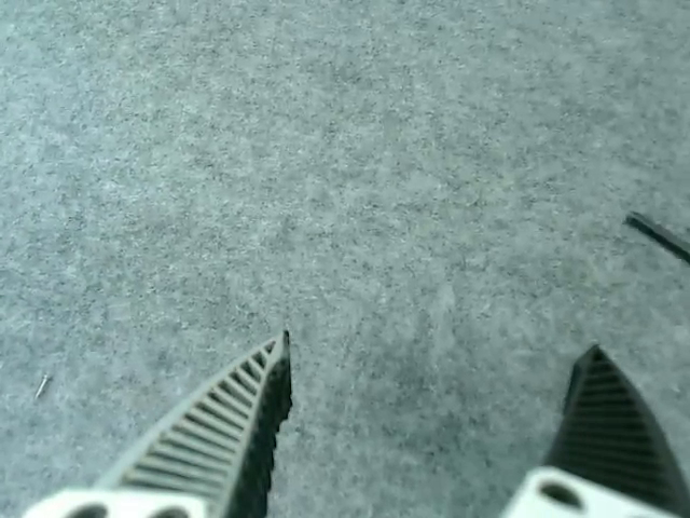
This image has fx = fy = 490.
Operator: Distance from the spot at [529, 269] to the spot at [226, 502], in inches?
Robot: My estimate is 6.8 inches.
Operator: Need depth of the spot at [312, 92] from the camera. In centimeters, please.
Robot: It's roughly 25.9 centimeters from the lens.
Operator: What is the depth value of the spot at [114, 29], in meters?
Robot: It's roughly 0.284 meters from the lens.
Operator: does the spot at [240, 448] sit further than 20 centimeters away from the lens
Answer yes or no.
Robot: no
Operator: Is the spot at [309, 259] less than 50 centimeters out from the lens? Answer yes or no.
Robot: yes
